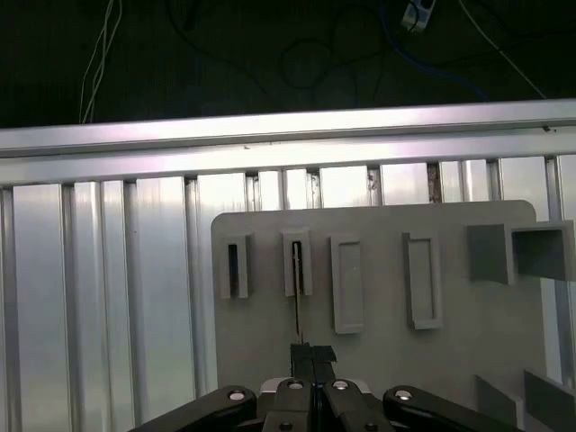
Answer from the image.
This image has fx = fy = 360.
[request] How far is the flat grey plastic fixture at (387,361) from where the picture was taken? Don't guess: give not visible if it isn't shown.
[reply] 8.7 inches.
